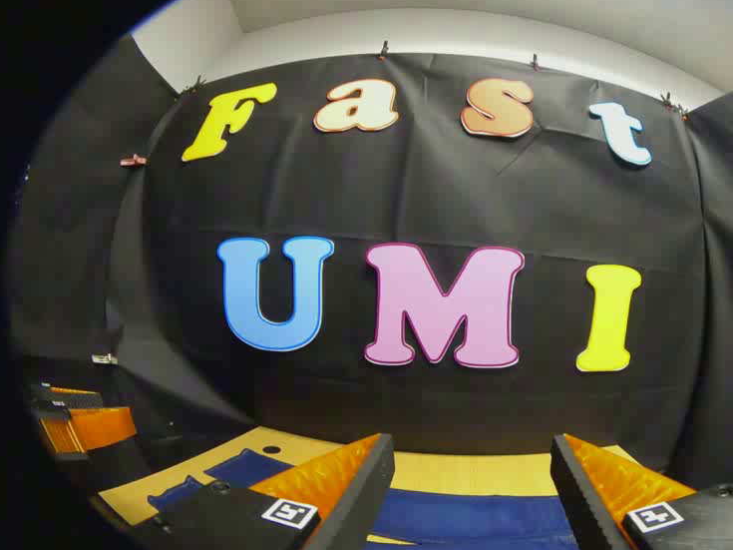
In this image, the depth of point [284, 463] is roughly 71 centimeters.
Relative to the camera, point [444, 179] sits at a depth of 74 centimeters.
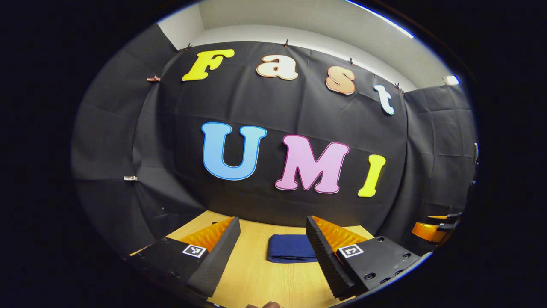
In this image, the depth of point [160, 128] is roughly 59 centimeters.
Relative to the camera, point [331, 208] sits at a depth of 65 centimeters.
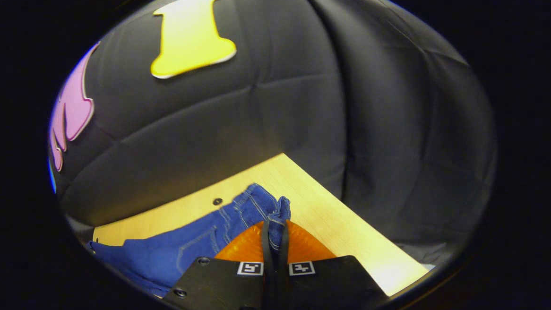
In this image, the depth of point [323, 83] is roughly 32 centimeters.
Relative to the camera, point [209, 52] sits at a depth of 17 centimeters.
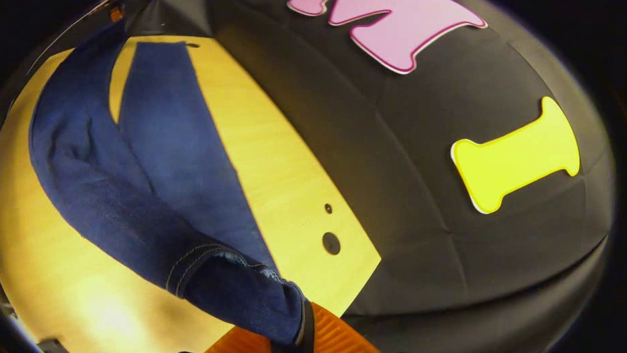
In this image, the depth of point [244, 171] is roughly 41 centimeters.
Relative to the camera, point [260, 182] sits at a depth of 42 centimeters.
